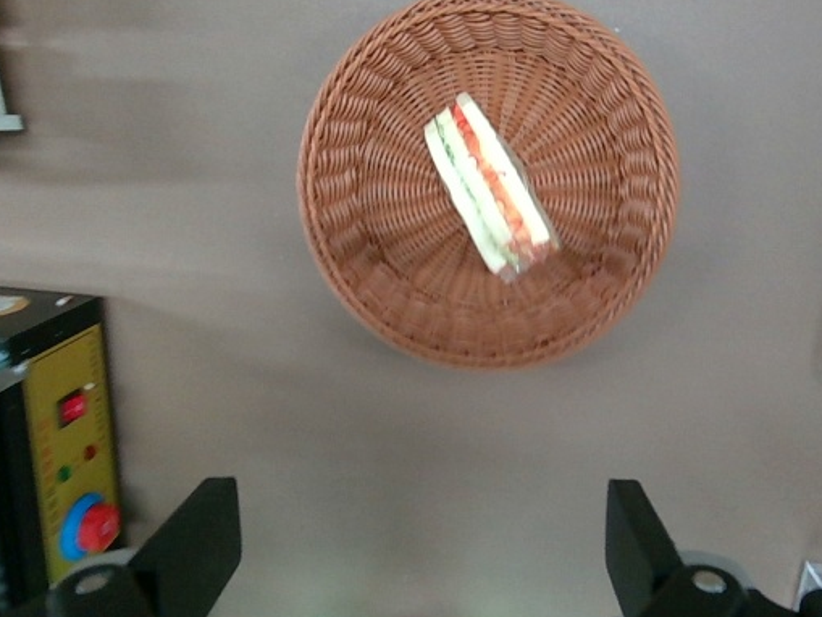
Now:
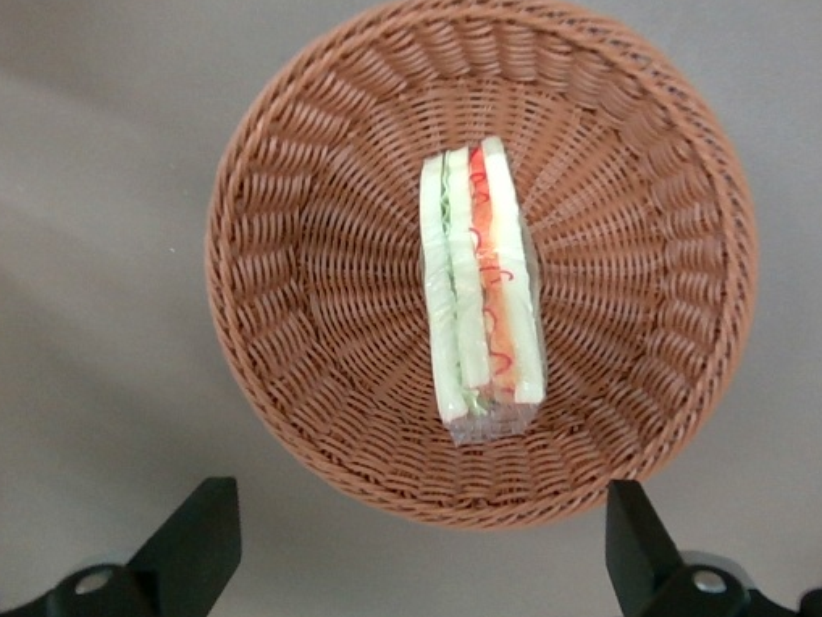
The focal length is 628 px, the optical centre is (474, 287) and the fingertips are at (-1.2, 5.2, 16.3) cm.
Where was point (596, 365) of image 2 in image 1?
[592, 221]
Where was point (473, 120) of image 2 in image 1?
[445, 88]
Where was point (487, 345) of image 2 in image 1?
[504, 218]
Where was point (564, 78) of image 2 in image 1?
[492, 36]
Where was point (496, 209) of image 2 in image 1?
[480, 136]
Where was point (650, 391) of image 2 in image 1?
[633, 222]
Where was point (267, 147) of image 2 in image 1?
[321, 158]
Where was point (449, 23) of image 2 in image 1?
[405, 31]
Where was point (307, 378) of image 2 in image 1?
[402, 305]
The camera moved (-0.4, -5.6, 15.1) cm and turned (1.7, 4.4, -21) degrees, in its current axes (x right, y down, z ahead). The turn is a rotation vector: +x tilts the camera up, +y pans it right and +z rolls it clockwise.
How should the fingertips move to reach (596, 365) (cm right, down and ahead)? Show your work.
Same point in image 1: (592, 221)
Lens distortion: small
Without the rotation = (592, 221) rotated by (-1.7, -4.4, 21) degrees = (556, 277)
Disparity in y = 277 - 365 = -88 px
Pixels from centre = 277 - 287 = -10 px
Depth = (focal length * move down - pixels from centre * move ahead) / disparity = (628 * (-5.6) - (-10) * 15.1) / (-88) = (-3516.8 - (-151)) / (-88) = -3365.8 / (-88) = 38.2 cm
Right of the camera = (x - centre x) * depth / focal length = (596 - 474) * 38.2 / 628 = 7.4 cm
Down from the camera = (y - centre y) * depth / focal length = (365 - 287) * 38.2 / 628 = 4.7 cm
From the fingertips = (right, down, depth) - fingertips = (7.4, 4.7, 38.2) - (-1.2, 5.2, 16.3) = (8.6, -0.5, 21.9) cm
If I closed now, would that point be between the fingertips? no
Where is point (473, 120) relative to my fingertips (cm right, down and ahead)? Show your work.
Same point in image 1: (445, 88)
Lens distortion: small, but the point shifts too little to triangulate reliably
Depth ~ 35.4 cm
Right of the camera = (x - centre x) * depth / focal length = (473 - 474) * 35.4 / 628 = -0.1 cm
Down from the camera = (y - centre y) * depth / focal length = (120 - 287) * 35.4 / 628 = -9.4 cm
From the fingertips = (right, down, depth) - fingertips = (-0.1, -9.4, 35.4) - (-1.2, 5.2, 16.3) = (1.1, -14.6, 19.1) cm
If I closed now, would that point be between the fingertips? no
